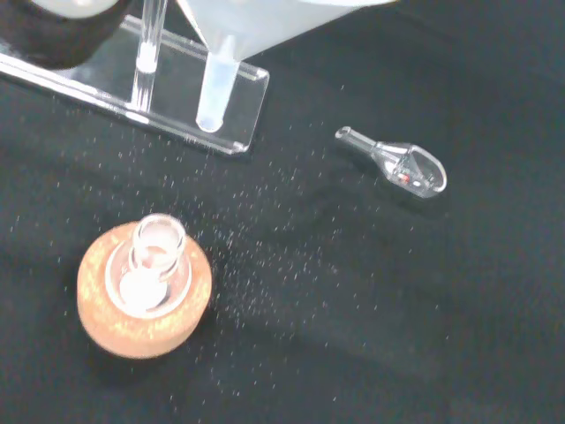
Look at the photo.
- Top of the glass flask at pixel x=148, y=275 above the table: 4 in
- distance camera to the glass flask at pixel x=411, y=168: 19 in
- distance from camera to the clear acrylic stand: 18 in
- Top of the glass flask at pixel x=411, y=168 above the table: 1 in
